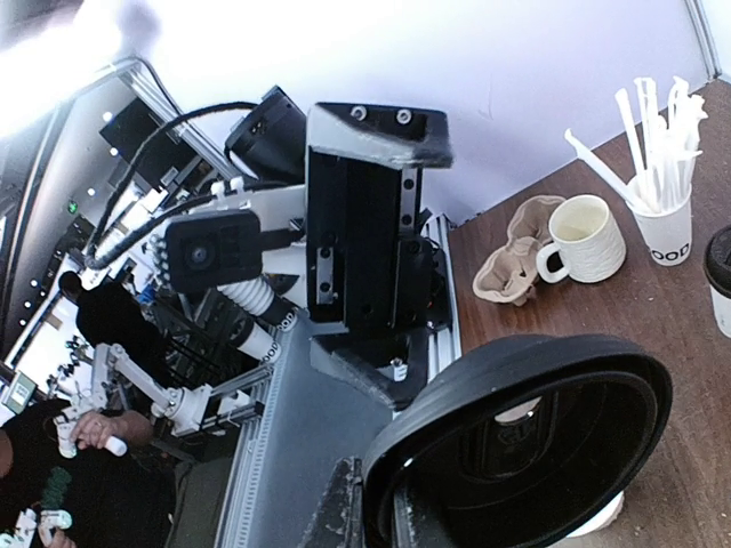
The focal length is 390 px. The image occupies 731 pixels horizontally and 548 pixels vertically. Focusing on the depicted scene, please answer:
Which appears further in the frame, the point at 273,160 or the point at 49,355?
the point at 49,355

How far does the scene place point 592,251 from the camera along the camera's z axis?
450 millimetres

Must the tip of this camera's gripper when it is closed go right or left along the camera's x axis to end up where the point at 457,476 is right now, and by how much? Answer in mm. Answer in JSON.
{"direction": "right", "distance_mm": 24}

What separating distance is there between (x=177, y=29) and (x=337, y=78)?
1.131 ft

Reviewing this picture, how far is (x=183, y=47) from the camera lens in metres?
0.621

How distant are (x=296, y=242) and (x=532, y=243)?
45.3 centimetres

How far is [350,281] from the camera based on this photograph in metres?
0.205

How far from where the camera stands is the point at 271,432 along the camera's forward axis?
2.506 ft

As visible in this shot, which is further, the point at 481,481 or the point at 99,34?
the point at 99,34

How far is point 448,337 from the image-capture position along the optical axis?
2.037ft

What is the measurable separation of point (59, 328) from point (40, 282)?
2489 millimetres

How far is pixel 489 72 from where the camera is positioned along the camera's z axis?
2.093 feet

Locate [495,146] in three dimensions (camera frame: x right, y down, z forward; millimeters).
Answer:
(253, -253, 739)

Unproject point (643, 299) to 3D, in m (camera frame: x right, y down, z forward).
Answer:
(0.353, 0.037, 0.416)

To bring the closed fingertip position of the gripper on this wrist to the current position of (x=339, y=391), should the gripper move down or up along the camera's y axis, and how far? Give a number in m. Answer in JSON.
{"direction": "down", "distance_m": 0.173}

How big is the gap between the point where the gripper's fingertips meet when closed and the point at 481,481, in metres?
0.039

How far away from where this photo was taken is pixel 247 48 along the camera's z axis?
0.631 m

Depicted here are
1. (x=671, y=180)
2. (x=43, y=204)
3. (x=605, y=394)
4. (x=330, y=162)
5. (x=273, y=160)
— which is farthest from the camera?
(x=43, y=204)

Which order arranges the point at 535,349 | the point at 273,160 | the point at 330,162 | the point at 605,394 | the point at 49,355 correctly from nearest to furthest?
the point at 535,349 < the point at 605,394 < the point at 330,162 < the point at 273,160 < the point at 49,355

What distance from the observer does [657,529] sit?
0.246 m

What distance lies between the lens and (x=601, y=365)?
0.070 m

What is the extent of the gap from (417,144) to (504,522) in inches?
5.09

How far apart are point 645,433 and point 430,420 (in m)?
0.074

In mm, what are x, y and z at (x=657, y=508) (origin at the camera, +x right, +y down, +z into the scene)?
(284, 236, 260)

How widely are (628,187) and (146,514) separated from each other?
1.170m

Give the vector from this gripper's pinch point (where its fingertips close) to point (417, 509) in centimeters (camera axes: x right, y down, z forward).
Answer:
(0.8, -0.6, -2.4)

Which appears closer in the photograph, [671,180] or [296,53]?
[671,180]
